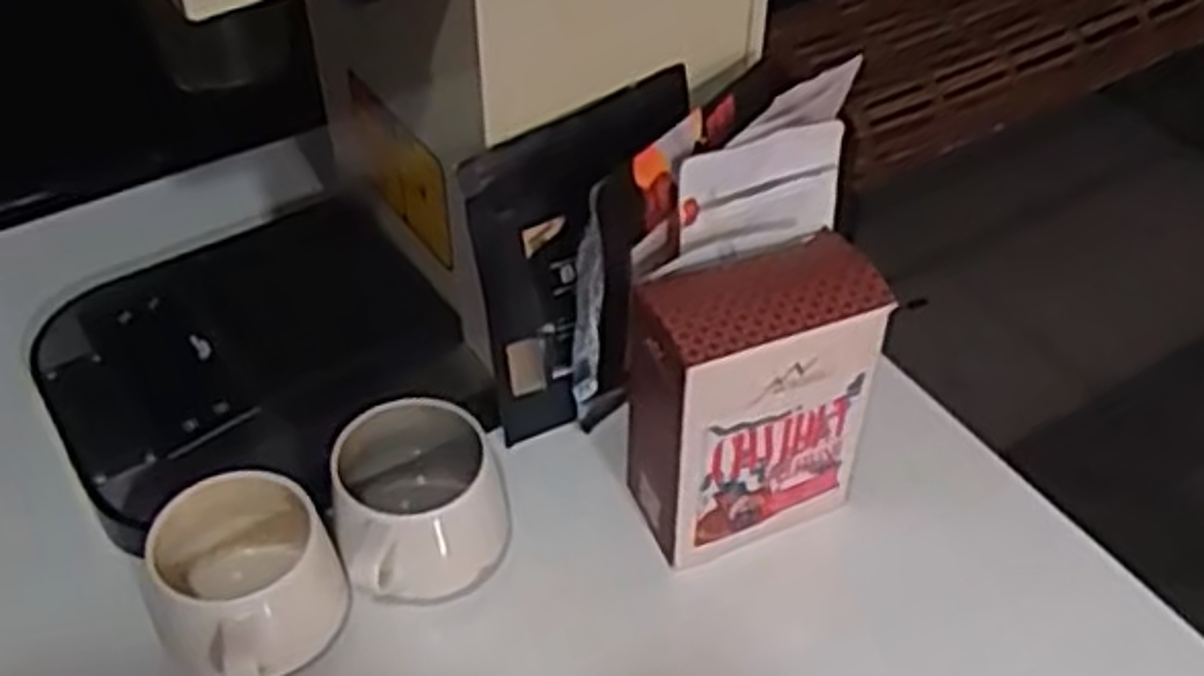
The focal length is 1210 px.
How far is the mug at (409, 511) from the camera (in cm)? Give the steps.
Endpoints: (420, 397), (420, 602)
Physical size ≈ 10.7 cm
Size in pixels = 602 − 397 = 205 px
Depth = focal length × physical size / size in pixels = 1210 × 10.7 / 205 = 63.2 cm
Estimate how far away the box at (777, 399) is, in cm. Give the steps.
Endpoints: (832, 232), (677, 568)
Physical size ≈ 19.2 cm
Size in pixels = √((832 − 677)² + (568 − 232)²) = 370 px
Depth = focal length × physical size / size in pixels = 1210 × 19.2 / 370 = 62.8 cm
